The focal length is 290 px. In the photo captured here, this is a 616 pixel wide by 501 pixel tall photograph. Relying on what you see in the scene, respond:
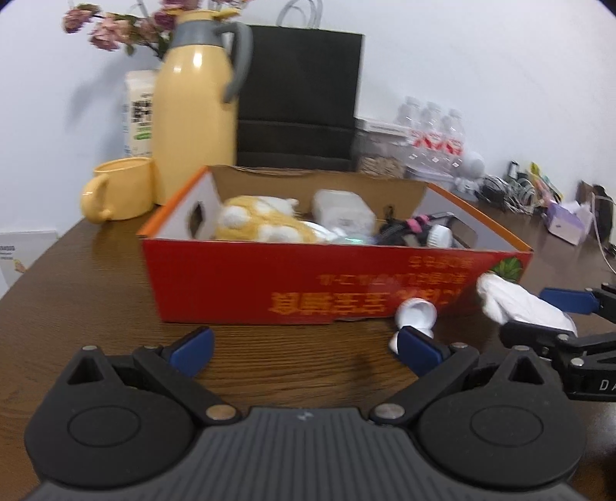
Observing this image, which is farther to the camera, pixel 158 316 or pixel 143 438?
pixel 158 316

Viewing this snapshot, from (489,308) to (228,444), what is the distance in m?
0.179

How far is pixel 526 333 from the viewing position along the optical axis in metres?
0.126

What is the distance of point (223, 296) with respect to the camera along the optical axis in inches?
7.35

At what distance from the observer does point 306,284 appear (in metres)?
0.188

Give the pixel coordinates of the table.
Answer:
(96,289)

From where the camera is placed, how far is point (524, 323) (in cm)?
13.1

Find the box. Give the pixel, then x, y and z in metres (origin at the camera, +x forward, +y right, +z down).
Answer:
[270, 285], at (0.186, -0.023, 0.018)

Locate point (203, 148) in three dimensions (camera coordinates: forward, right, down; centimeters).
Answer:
(37.2, -14.6, -15.5)

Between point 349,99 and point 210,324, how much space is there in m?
0.472

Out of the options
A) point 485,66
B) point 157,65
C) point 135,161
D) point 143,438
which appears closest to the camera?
point 143,438

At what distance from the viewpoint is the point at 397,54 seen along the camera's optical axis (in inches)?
21.14

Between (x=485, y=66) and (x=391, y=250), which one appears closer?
(x=391, y=250)

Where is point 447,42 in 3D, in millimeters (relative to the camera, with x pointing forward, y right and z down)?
(516, 364, -553)

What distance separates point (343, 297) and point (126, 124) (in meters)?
0.484

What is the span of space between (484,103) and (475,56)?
141mm

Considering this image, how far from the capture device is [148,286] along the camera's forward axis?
0.764 ft

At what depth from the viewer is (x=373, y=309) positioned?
20.9 cm

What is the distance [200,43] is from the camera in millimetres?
307
